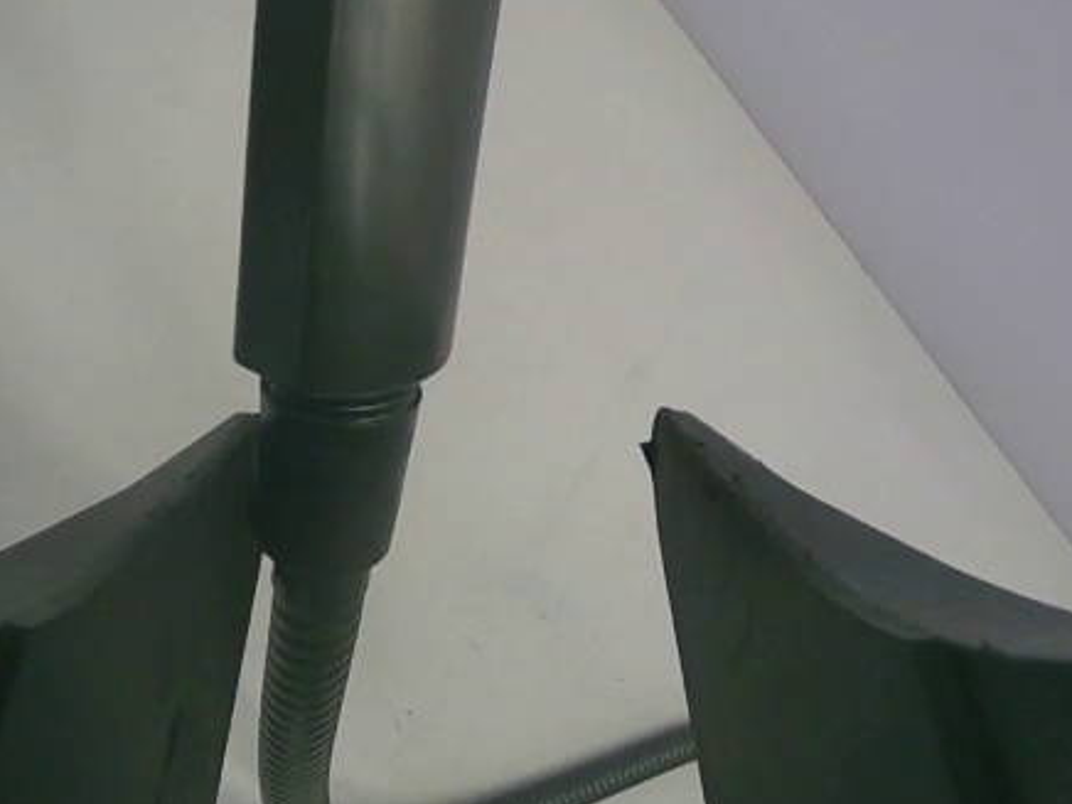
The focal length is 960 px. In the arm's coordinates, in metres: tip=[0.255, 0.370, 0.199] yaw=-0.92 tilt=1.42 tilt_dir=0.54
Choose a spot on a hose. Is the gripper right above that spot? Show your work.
Hose: at (315, 613)
Going straight down, the gripper lands at: (99, 624)
Offset right in the image ≈ -0.018 m (as if seen from straight overhead; perspective puts the point's pixel right of the landing spot)
Offset up in the image ≈ -0.028 m
Image right, in the arm's axes = (cos(yaw), sin(yaw)) = (cos(-0.92), sin(-0.92)) = (0.606, -0.796)
Image up, in the arm's axes = (-sin(yaw), cos(yaw)) = (0.796, 0.606)
Move = offset right × image right + offset up × image up = -0.018 × (0.606, -0.796) + (-0.028) × (0.796, 0.606) = (-0.033, -0.003) m
New position = tip + move = (0.255, 0.370) + (-0.033, -0.003) = (0.222, 0.367) m
Length of the move = √((-0.033)² + (-0.003)²) = 0.033 m
Lined up (within 0.02 m)? 0.033 ≥ 0.02, so no
